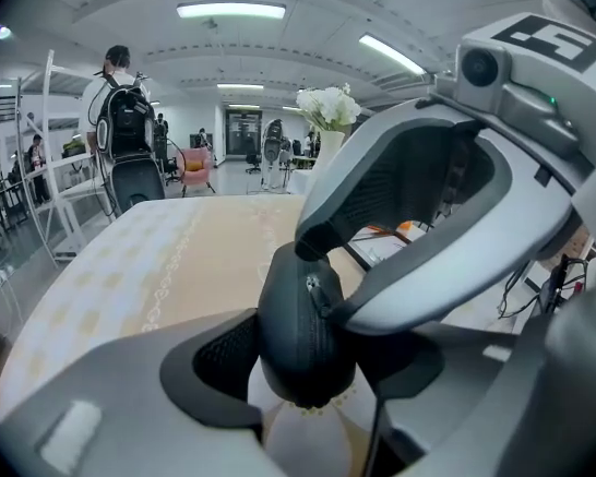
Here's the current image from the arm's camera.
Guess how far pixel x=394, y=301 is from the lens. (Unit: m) Its depth is about 0.049 meters.
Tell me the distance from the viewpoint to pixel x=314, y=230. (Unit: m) 0.083 meters from the camera.
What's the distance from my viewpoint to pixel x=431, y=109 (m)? 0.068 meters from the camera.
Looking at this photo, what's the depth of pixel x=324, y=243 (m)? Somewhere near 0.092 meters.
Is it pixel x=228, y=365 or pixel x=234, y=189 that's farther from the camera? Pixel x=234, y=189, I'd say.
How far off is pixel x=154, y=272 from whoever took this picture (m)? About 0.197 meters.
